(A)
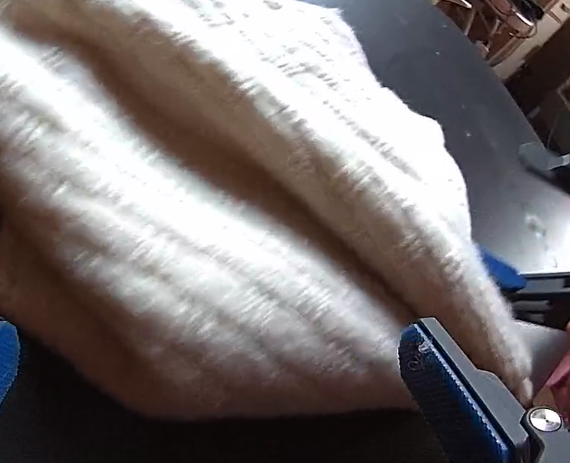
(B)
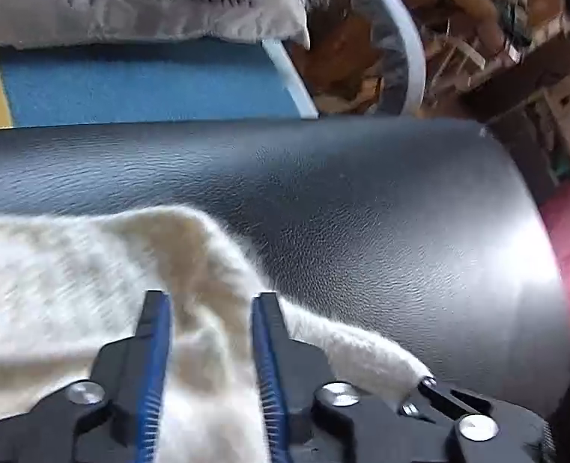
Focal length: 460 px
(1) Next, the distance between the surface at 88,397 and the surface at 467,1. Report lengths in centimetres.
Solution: 102.2 centimeters
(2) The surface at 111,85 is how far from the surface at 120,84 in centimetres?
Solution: 0.9 centimeters
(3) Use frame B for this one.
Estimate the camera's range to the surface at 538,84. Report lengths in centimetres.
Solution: 220.2 centimeters
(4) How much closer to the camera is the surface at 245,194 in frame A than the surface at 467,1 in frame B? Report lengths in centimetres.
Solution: 66.2 centimeters
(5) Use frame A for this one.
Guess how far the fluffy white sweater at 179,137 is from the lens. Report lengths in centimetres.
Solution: 18.2 centimeters
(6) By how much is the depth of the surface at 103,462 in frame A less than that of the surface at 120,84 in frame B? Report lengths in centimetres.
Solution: 24.1 centimeters
